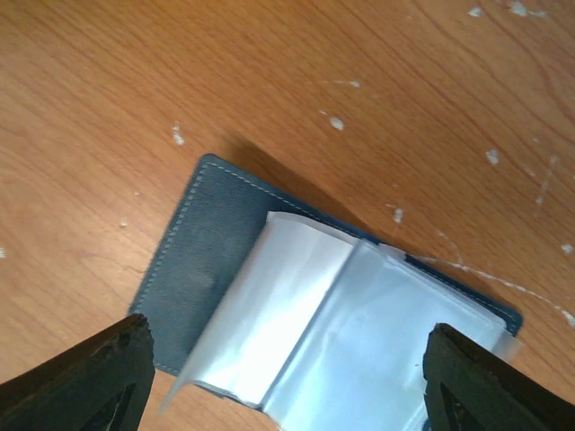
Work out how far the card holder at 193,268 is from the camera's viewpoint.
15.0 centimetres
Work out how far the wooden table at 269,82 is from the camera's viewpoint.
15.5 centimetres
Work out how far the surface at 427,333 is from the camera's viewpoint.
15.3 centimetres
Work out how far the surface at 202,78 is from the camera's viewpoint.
15.8 centimetres
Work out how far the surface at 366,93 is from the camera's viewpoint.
15.2 centimetres
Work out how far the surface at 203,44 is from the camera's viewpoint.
15.6 centimetres
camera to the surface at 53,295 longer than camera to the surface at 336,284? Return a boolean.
true
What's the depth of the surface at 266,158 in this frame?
16.0 centimetres
